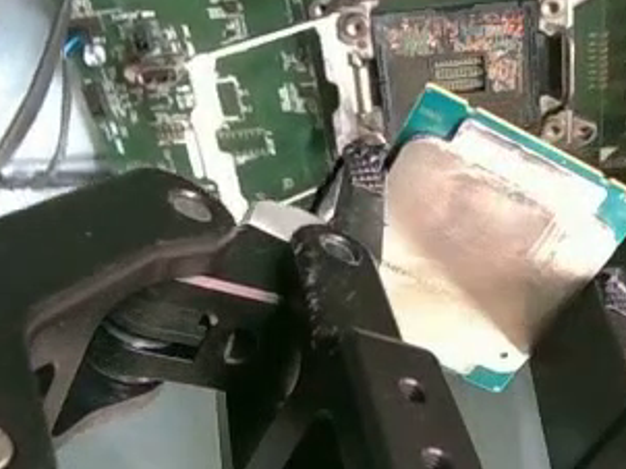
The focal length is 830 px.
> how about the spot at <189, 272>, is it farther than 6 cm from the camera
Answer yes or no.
Yes.
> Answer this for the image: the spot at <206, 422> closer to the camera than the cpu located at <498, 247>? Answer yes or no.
No.
